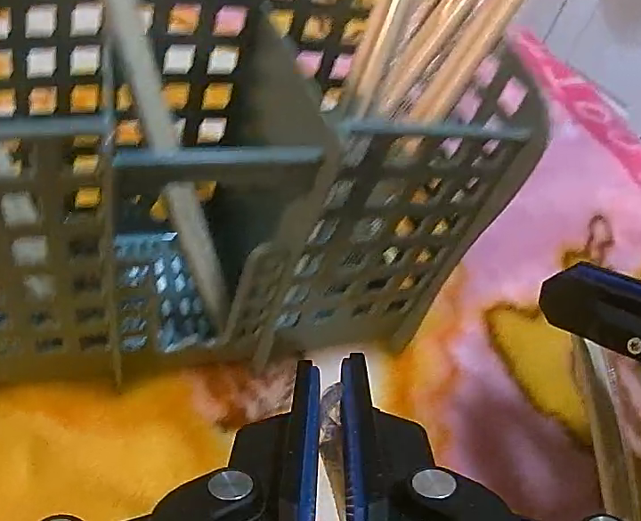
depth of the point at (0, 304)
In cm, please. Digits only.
12.9

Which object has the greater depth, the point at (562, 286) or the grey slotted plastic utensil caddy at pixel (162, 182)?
point at (562, 286)

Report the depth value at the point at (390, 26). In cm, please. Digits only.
16.4

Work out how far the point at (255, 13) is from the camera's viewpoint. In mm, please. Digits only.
161

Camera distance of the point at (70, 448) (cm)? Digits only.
15.7

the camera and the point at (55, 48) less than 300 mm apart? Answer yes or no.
Yes

